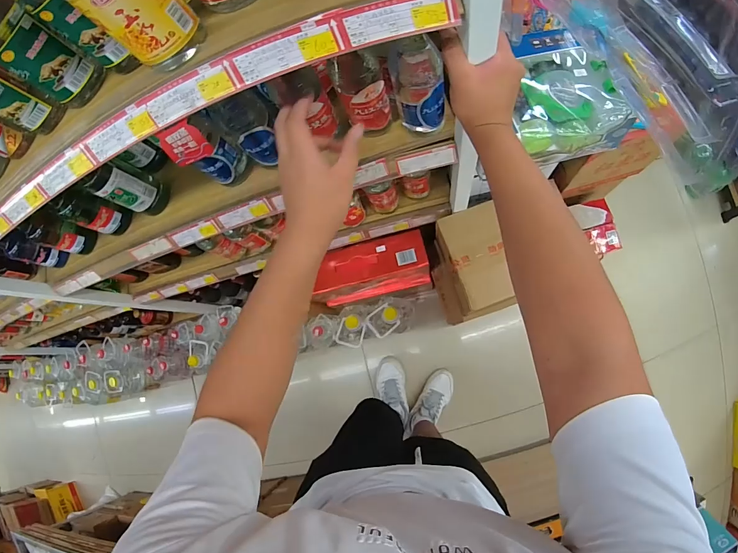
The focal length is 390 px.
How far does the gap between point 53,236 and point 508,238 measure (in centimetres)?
78.0

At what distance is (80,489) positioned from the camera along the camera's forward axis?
68.75 inches

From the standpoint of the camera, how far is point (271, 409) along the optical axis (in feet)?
1.26

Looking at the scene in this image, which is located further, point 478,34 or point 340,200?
point 340,200

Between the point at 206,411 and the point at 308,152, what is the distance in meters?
0.29

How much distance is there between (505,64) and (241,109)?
323mm

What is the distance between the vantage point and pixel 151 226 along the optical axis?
0.61 metres

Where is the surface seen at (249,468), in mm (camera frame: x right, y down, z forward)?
(-109, 179, 316)

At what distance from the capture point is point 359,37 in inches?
10.78

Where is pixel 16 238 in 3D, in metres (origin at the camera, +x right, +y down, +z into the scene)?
(-0.664, -0.083, 0.503)

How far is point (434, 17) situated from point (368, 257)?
71.9 centimetres

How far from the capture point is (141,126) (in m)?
0.30

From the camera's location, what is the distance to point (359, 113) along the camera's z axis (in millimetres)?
487

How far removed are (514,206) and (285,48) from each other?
243 mm

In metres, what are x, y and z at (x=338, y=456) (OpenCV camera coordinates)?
(-0.062, 0.395, 0.781)

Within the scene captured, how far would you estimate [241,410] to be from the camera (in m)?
0.36

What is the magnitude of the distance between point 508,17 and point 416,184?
1.298 ft

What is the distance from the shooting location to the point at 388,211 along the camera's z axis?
0.84m

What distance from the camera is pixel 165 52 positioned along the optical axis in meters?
0.25
